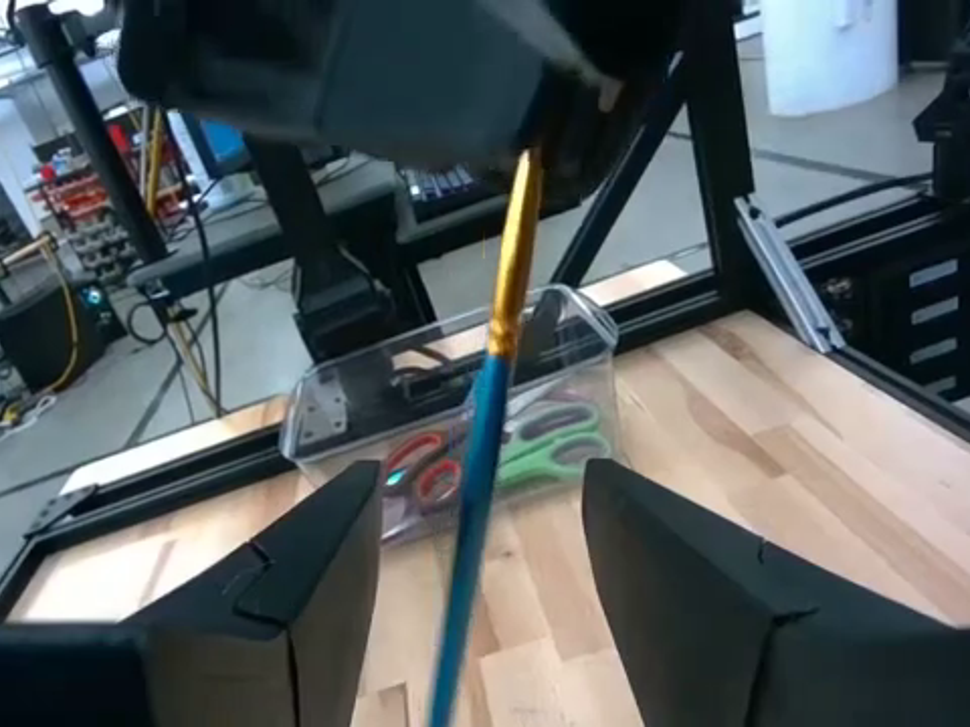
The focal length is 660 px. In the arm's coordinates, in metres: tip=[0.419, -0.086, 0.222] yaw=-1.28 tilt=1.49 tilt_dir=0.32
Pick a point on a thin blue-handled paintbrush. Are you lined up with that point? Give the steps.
Thin blue-handled paintbrush: pixel (526, 194)
Going straight down, the gripper lands at: (486, 483)
Error right in the image ≈ 0.018 m
Error up in the image ≈ -0.006 m (measured in the arm's xy plane; from this camera angle, the point appears above the landing spot)
Image right, in the arm's axes = (cos(yaw), sin(yaw)) = (cos(-1.28), sin(-1.28)) = (0.287, -0.958)
Image up, in the arm's axes = (-sin(yaw), cos(yaw)) = (0.958, 0.287)
Move = error right × image right + error up × image up = 0.018 × (0.287, -0.958) + (-0.006) × (0.958, 0.287) = (-0.001, -0.019) m
New position = tip + move = (0.419, -0.086) + (-0.001, -0.019) = (0.418, -0.105) m
Distance to move = √((-0.001)² + (-0.019)²) = 0.019 m
Lined up (within 0.02 m)? 0.019 < 0.02, so yes
